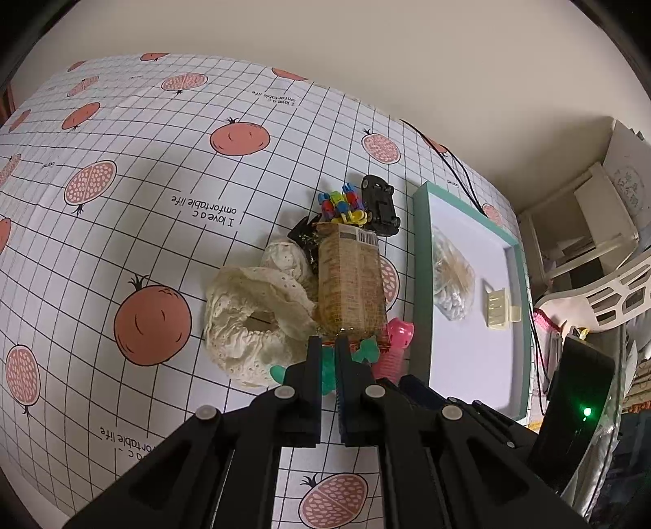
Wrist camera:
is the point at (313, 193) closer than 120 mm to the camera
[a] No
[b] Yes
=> a
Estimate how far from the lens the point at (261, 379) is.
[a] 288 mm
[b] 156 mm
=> b
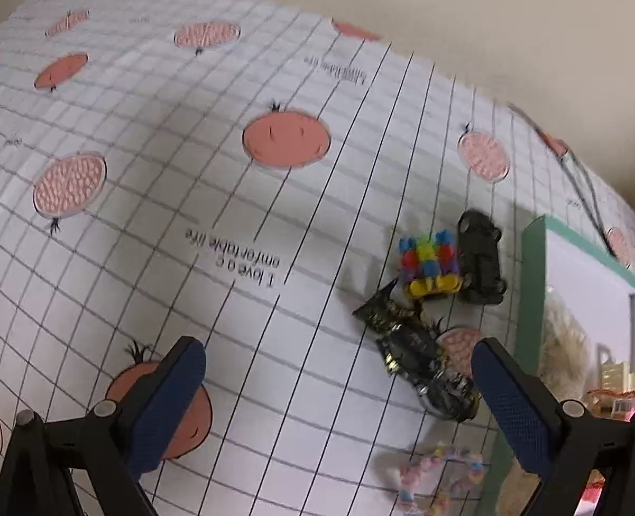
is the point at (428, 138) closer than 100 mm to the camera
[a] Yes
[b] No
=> b
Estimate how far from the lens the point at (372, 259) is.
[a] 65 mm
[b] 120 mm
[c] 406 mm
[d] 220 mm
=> d
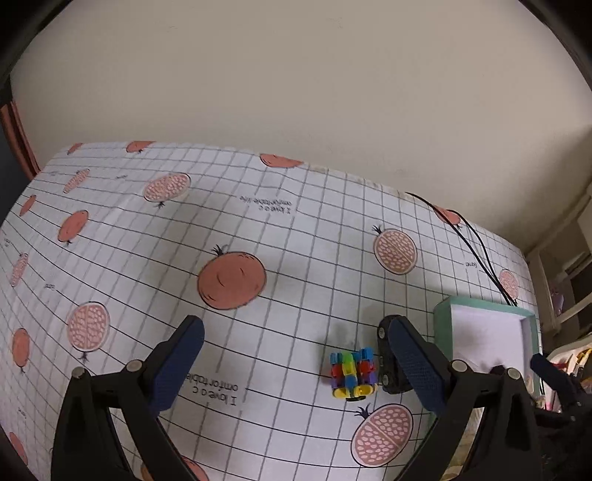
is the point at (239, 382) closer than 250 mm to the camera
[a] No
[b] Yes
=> b
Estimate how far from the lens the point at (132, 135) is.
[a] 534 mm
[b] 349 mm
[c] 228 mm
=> b
